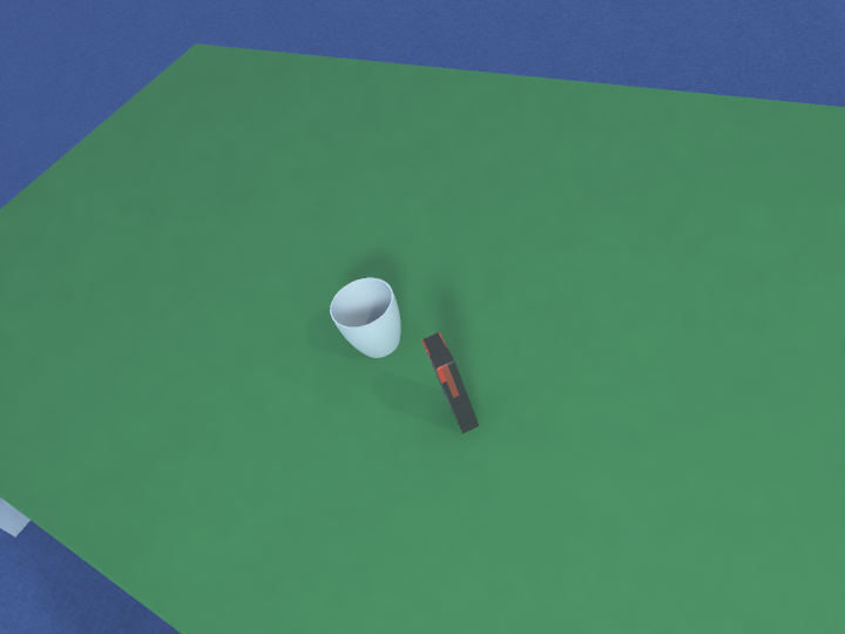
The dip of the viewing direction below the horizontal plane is 47°.
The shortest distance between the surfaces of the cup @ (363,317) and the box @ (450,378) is 2.3 inches.
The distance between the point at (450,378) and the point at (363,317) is 5.3 inches.
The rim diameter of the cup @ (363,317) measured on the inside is 1.7 inches.
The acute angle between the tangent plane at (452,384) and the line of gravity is 0°.
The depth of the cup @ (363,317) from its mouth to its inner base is 1.5 inches.
